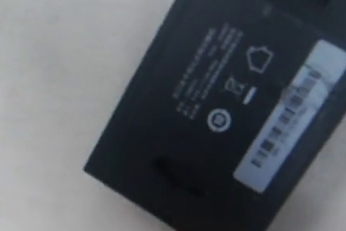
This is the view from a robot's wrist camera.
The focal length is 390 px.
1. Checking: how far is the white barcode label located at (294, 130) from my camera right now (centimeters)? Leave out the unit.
10
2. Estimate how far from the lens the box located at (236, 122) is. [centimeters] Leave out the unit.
10
